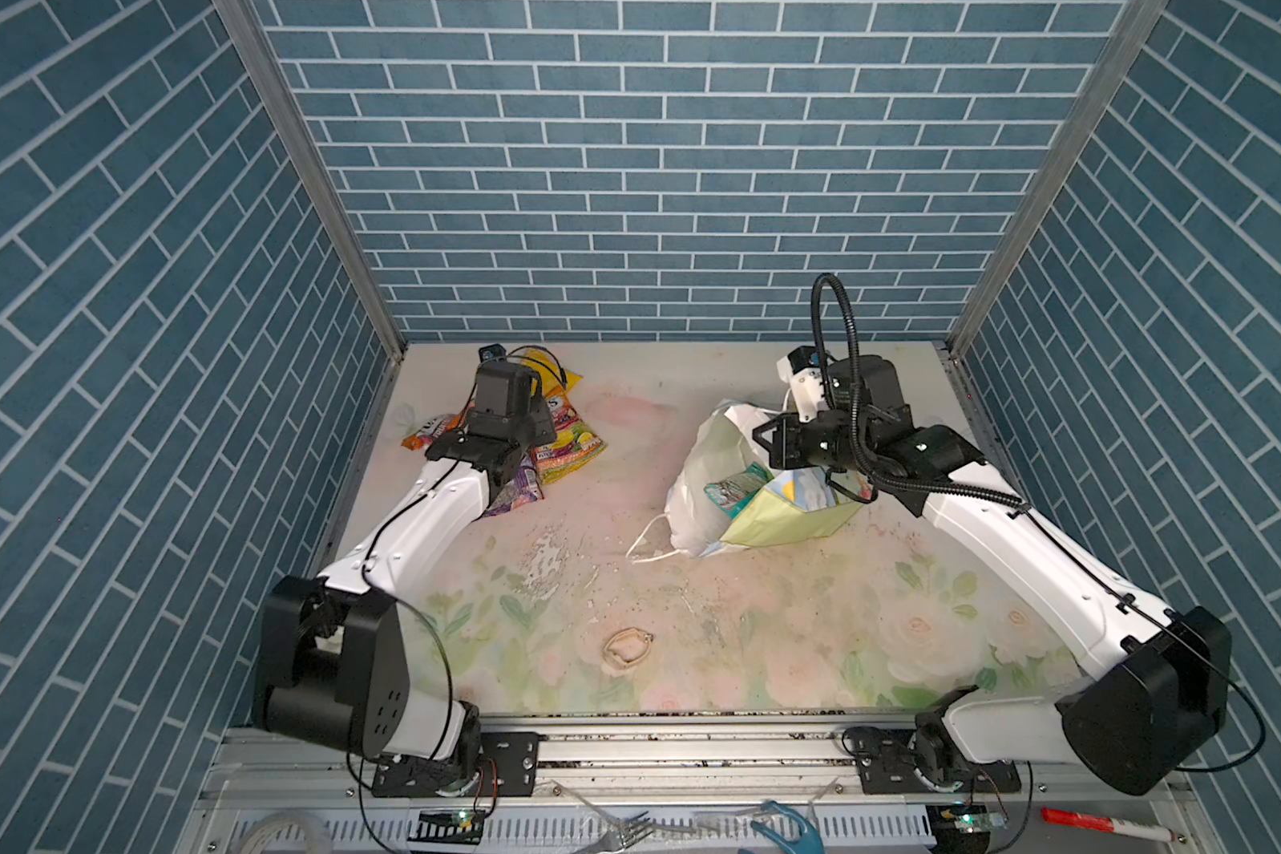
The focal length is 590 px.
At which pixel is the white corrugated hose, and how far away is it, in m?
(306, 825), 0.704 m
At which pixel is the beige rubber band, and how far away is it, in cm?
(615, 662), 82.0 cm
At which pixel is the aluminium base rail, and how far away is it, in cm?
(620, 757), 76.9 cm
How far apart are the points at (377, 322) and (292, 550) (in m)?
0.490
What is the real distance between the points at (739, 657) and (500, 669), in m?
0.339
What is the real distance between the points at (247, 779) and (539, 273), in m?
0.884
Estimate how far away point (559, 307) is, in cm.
121.6
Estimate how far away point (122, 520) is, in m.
0.628
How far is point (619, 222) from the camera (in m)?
1.064
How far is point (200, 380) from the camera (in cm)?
73.8
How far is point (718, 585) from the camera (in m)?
0.910
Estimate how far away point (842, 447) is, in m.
0.650
